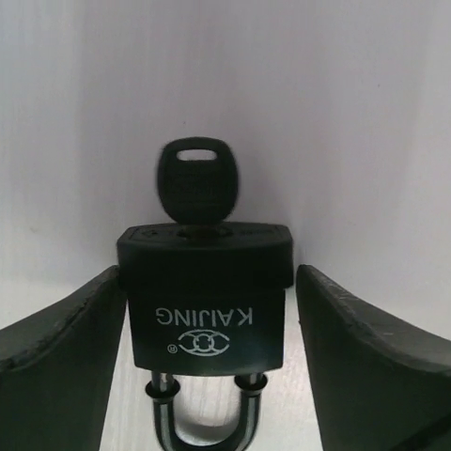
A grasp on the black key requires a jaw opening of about 1.0 inches.
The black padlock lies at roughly 4.9 inches from the camera.
